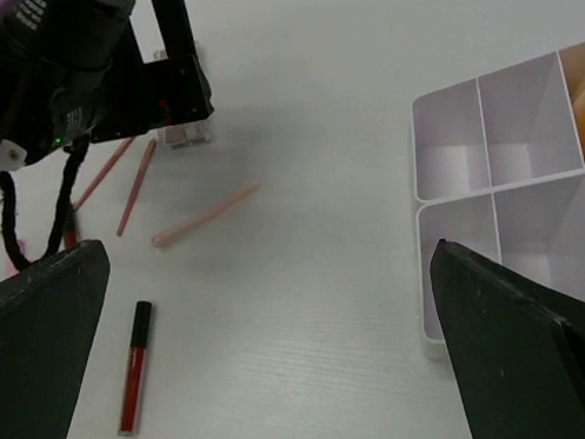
* **closest to lens, point (29,396) or point (29,68):** Point (29,396).
* **closest to lens, point (558,388) or point (260,77):** Point (558,388).
* **closest to lens, point (313,46) or point (71,257):** Point (71,257).
* **depth reading for point (142,222):** 0.50 m.
